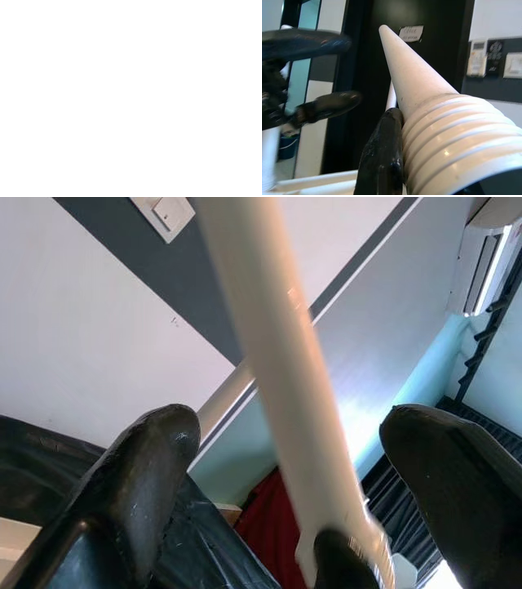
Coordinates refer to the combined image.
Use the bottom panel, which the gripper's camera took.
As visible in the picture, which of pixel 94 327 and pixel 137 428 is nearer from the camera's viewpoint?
pixel 137 428

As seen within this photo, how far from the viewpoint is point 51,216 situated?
1.388 feet

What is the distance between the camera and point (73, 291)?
0.489m

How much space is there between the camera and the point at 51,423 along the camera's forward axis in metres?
0.574

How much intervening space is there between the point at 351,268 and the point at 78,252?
0.787 m

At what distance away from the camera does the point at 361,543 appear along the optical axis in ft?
0.240

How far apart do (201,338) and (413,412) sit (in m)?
0.666

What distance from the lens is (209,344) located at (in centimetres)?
74.8

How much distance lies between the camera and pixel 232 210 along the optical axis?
0.086 m

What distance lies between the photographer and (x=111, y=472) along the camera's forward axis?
0.208 feet

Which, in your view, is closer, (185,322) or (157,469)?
(157,469)

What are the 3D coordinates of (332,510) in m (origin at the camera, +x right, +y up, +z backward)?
(0.017, -0.029, -0.083)

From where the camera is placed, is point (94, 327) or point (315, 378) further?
point (94, 327)

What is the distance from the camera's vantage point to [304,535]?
83mm

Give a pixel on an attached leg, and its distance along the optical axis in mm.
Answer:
[278, 359], 91 mm

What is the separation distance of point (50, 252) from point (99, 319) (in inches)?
4.56

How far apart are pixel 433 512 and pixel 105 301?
0.560 m

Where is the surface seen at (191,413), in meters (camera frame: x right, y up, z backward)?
(-0.021, -0.006, -0.098)
